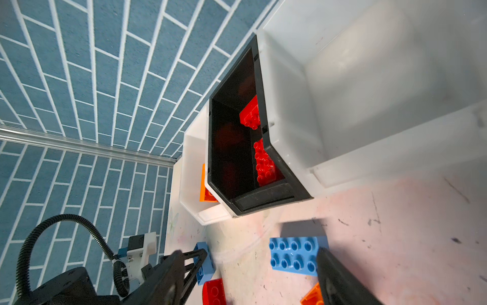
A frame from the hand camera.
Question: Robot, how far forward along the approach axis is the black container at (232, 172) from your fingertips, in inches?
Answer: 6.2in

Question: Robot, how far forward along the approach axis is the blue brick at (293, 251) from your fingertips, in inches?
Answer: 2.3in

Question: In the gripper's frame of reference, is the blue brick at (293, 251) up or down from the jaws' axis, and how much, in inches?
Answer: 2.9in down

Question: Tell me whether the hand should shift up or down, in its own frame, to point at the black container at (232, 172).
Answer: down

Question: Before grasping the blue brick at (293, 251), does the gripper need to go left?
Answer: no

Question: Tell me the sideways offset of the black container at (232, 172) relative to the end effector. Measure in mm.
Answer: 22mm left

